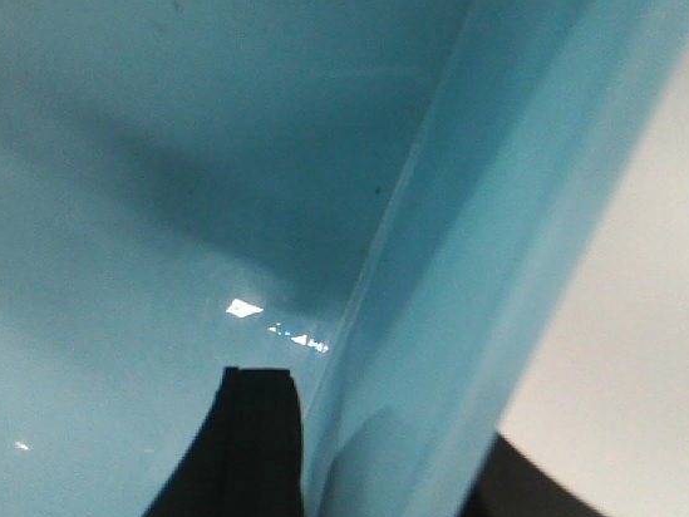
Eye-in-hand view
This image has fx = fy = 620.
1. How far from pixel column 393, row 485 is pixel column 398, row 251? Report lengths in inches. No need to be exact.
3 inches
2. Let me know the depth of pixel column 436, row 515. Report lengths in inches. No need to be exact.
3 inches
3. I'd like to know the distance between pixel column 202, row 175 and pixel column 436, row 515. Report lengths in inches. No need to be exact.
4 inches
